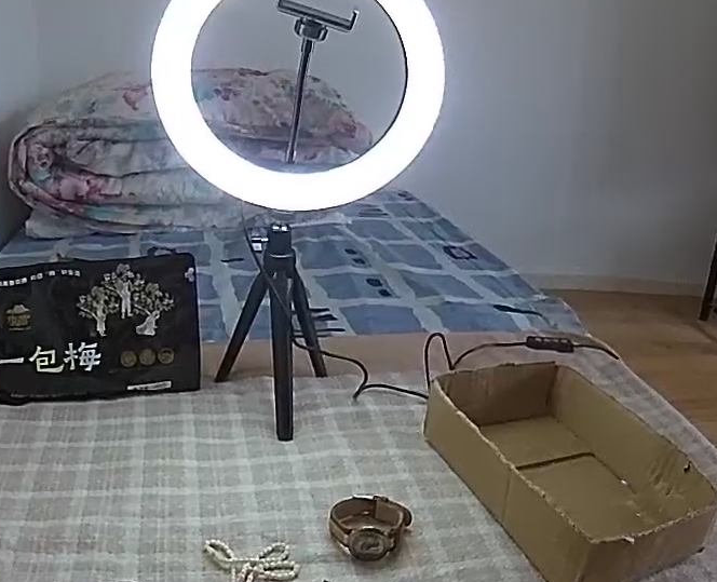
Locate a plaid blanket and estimate the distance from the camera (feet). x=32, y=489, 1.7 ft
Does the spot at x=338, y=338 or the spot at x=599, y=185 sit farther from the camera? the spot at x=599, y=185
